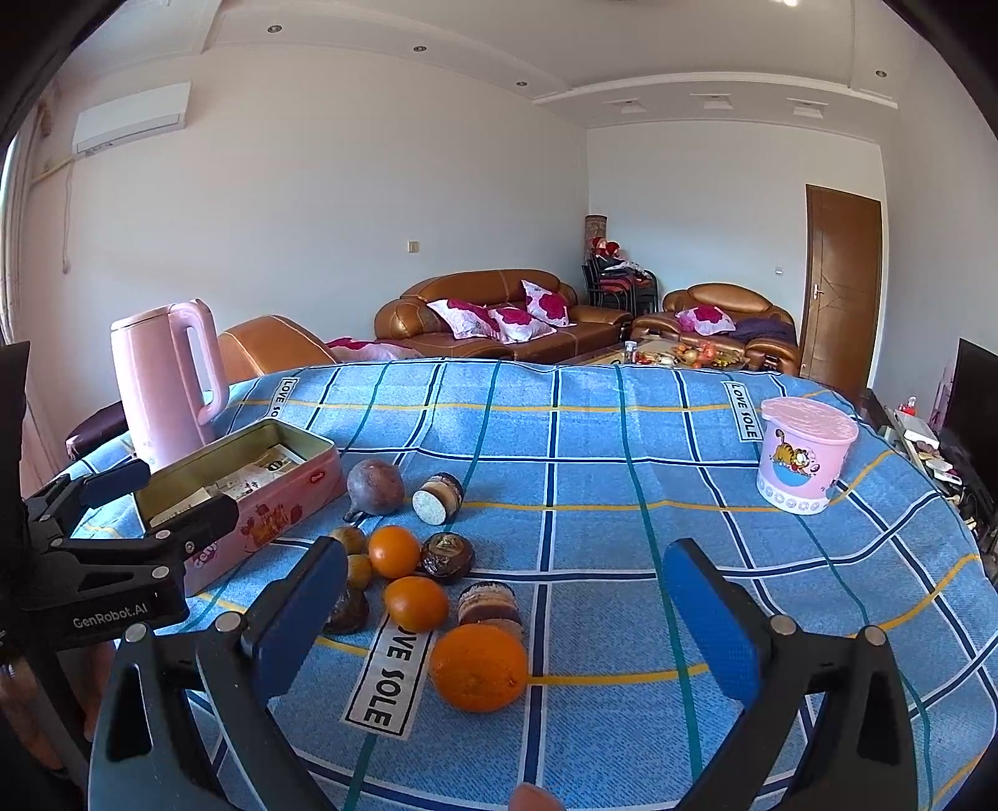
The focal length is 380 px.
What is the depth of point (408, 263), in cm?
260.7
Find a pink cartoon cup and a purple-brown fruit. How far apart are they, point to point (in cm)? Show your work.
Pink cartoon cup: pixel (809, 437), depth ≈ 24.0 cm
Purple-brown fruit: pixel (375, 488), depth ≈ 28.5 cm
Gap in the image plane ≈ 35.2 cm
Depth gap = 28.5 − 24.0 = 4.5 cm
Distance = √(gap in the image plane² + depth gap²) = √(35.2² + 4.5²) = 35.5 cm
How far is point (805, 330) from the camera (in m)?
2.892
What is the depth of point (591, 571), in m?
0.239
